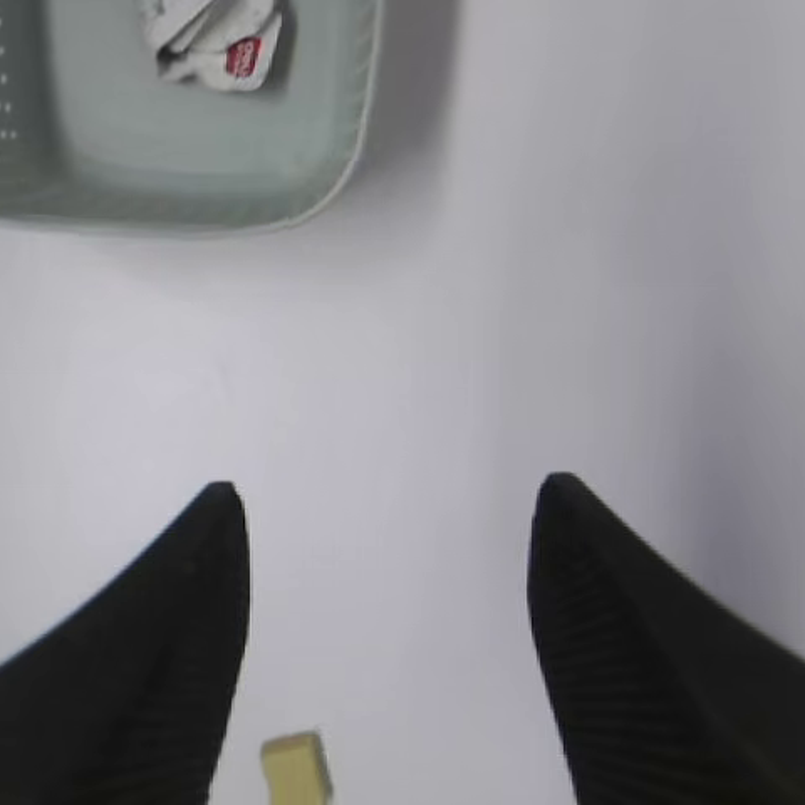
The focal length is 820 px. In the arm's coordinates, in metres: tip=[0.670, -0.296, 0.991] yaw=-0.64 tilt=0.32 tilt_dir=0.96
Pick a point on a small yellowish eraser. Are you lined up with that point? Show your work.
Small yellowish eraser: pixel (292, 762)
Spot straight below the gripper: (387, 380)
Gap right in the picture ≈ -0.039 m
Gap up in the picture ≈ -0.155 m
Picture right, in the arm's axes = (cos(yaw), sin(yaw)) = (cos(-0.64), sin(-0.64)) = (0.802, -0.597)
Picture up, in the arm's axes = (-sin(yaw), cos(yaw)) = (0.597, 0.802)
Move = gap right * picture right + gap up * picture up = -0.039 * (0.802, -0.597) + (-0.155) * (0.597, 0.802) = (-0.124, -0.101) m
Goal = tip + move = (0.670, -0.296) + (-0.124, -0.101) = (0.546, -0.397) m
Length of the move = sqrt((-0.124)^2 + (-0.101)^2) = 0.160 m
Lined up (within 0.02 m)? 0.160 >= 0.02, so no
